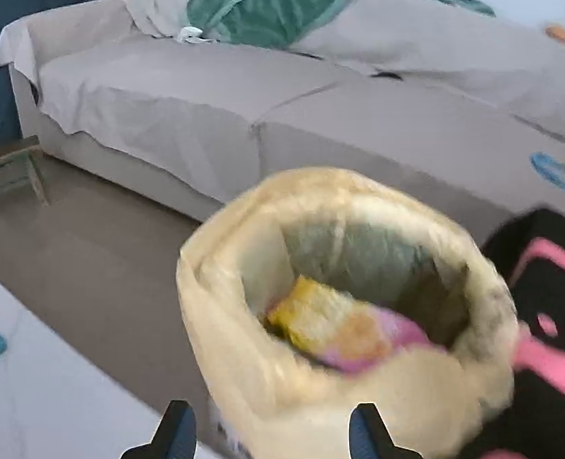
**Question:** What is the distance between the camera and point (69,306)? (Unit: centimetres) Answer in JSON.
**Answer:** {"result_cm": 93.5}

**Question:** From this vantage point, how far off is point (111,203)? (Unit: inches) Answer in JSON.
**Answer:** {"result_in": 51.0}

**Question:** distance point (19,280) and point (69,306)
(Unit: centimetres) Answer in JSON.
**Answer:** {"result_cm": 21.6}

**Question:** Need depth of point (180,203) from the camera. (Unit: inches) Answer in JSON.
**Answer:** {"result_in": 45.7}

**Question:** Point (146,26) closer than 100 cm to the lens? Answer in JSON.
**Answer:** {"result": false}

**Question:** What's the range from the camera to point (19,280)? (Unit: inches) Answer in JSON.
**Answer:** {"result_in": 39.1}

